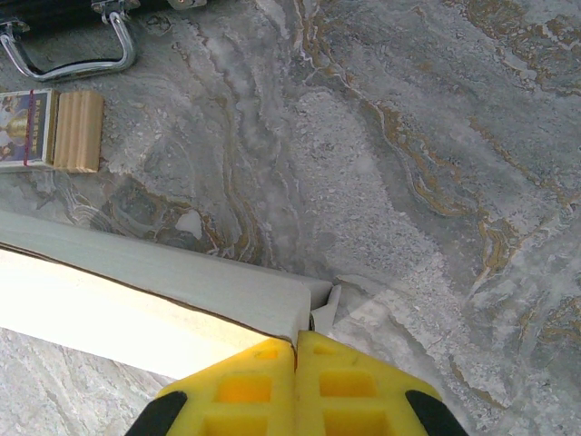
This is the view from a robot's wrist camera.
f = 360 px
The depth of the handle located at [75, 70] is 27 cm.
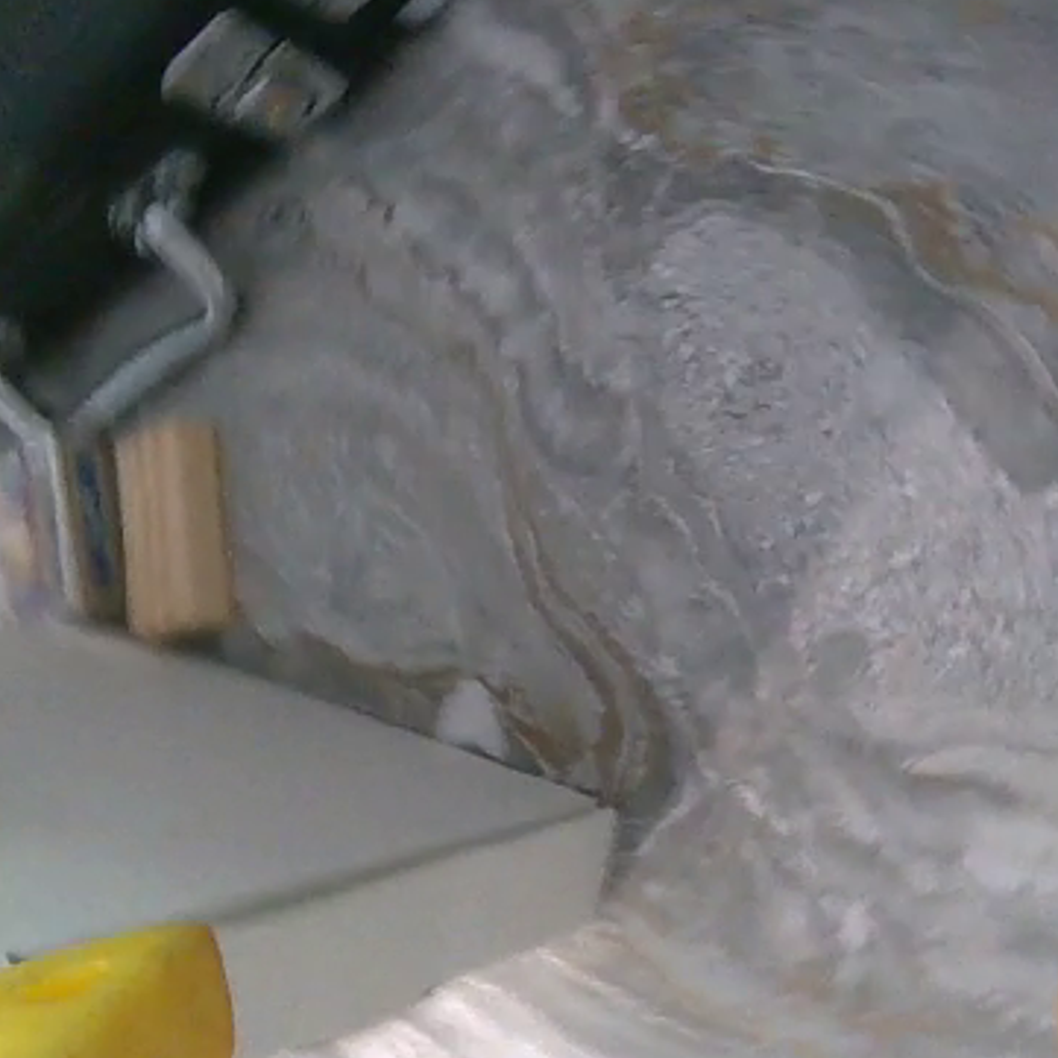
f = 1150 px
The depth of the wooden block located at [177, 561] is 32 cm.
